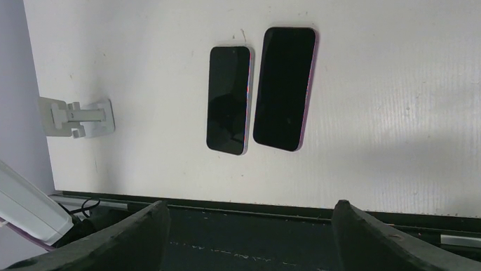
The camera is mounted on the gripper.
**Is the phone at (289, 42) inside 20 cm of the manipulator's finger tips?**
No.

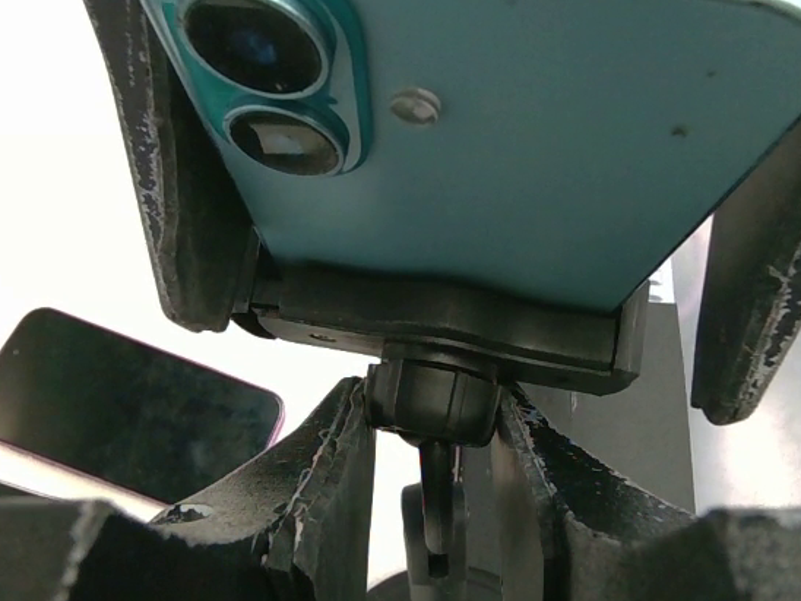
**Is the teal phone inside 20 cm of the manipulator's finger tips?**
Yes.

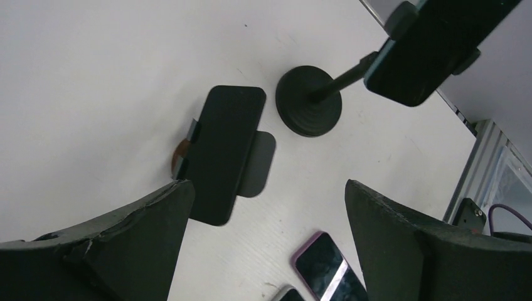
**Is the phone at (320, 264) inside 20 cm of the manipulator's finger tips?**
No.

